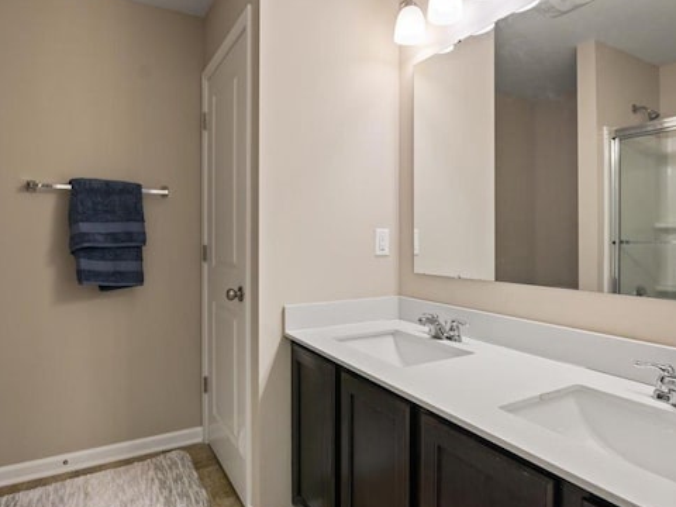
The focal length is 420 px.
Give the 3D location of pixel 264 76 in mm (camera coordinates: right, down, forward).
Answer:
(-282, -670, 1614)

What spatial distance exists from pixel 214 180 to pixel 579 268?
5.77 feet

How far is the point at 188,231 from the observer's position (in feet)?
8.04

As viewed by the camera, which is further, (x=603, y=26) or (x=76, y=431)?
(x=76, y=431)

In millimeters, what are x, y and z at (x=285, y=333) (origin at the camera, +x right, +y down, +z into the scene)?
(-210, 317, 1660)

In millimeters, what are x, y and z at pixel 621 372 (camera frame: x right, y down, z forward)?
(761, 320, 1126)

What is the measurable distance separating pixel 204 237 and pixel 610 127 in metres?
1.99

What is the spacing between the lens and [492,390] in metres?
1.02

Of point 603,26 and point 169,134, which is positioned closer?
point 603,26

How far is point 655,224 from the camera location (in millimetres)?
1085

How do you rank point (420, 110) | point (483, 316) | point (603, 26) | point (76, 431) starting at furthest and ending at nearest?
point (76, 431) → point (420, 110) → point (483, 316) → point (603, 26)

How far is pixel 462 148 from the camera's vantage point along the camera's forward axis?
5.45 feet

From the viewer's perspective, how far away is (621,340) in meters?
1.13

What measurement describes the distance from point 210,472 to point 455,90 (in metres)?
2.13

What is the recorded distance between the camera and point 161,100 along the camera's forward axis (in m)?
2.37

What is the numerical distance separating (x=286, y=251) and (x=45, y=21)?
176cm

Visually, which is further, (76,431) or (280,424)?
(76,431)

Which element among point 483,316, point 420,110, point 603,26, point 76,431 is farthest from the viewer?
point 76,431

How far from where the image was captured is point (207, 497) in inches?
74.4

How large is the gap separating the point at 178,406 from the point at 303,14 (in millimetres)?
2124

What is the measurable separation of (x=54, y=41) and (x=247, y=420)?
82.1 inches

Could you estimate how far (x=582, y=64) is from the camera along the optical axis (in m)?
1.28

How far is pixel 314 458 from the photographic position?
4.89ft
